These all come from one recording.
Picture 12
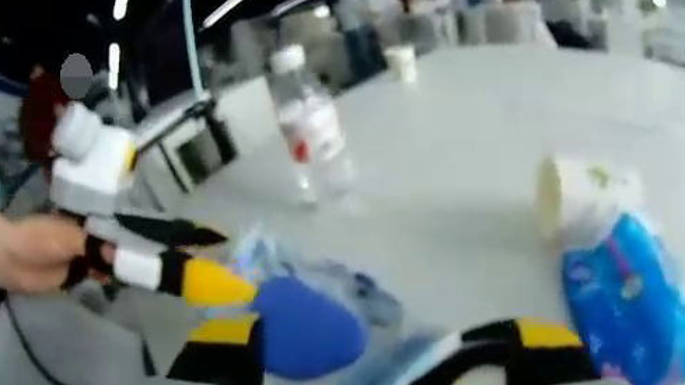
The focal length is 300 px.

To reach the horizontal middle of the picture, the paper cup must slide left.
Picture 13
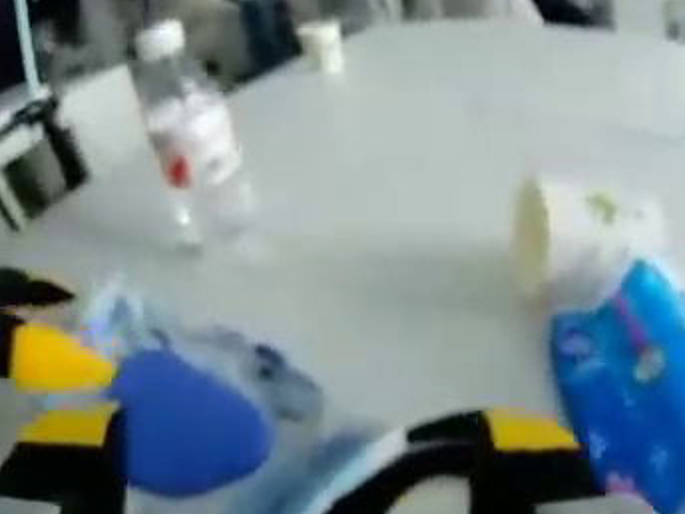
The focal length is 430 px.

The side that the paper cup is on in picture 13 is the right.
